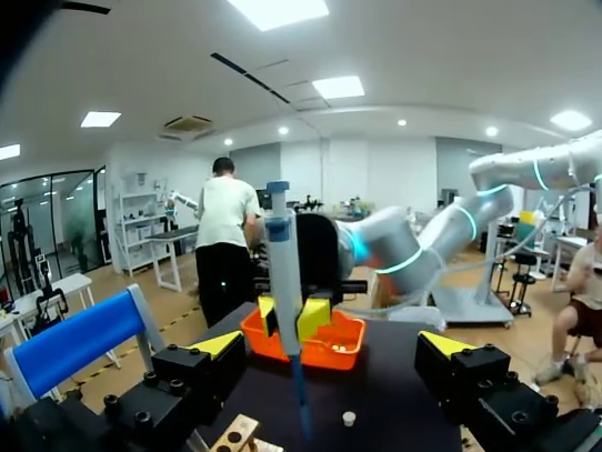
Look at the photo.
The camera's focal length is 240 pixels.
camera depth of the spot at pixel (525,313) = 149 cm.
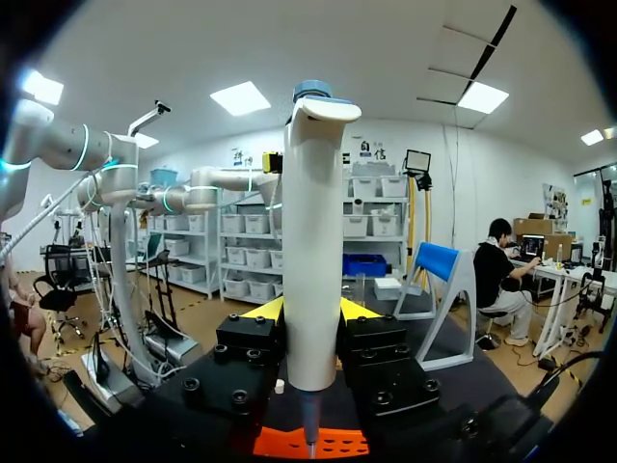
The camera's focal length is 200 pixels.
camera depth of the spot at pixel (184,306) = 215 cm.
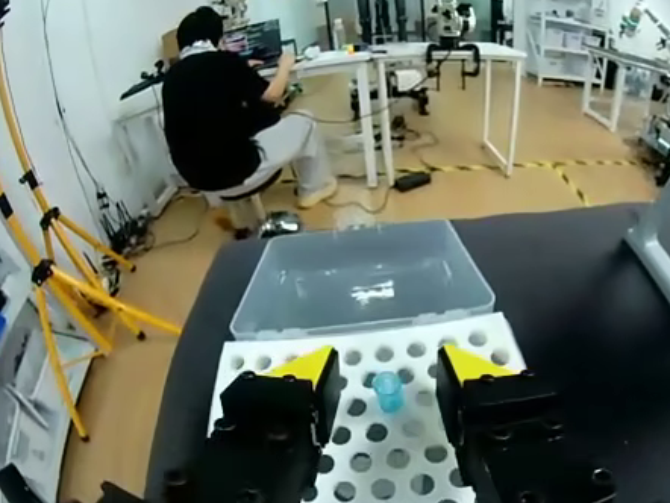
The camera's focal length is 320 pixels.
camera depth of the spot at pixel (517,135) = 206 cm.
